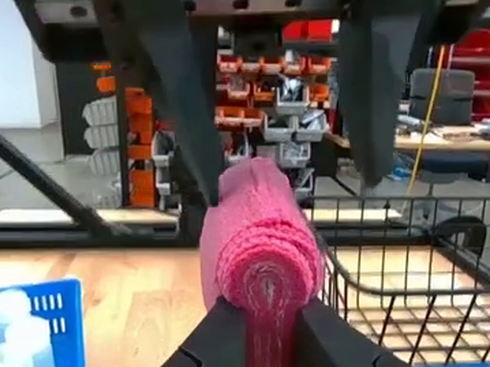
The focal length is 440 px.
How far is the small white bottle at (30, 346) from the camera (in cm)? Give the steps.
Actual size ≈ 2.7 cm
Endpoints: (16, 348), (51, 344)
Size in pixels = √((51 − 16)² + (348 − 344)²) = 35 px
Depth = focal length × actual size / size in pixels = 440 × 2.7 / 35 = 33.9 cm
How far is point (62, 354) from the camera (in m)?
0.409
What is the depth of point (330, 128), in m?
2.201
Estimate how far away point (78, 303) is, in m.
0.384
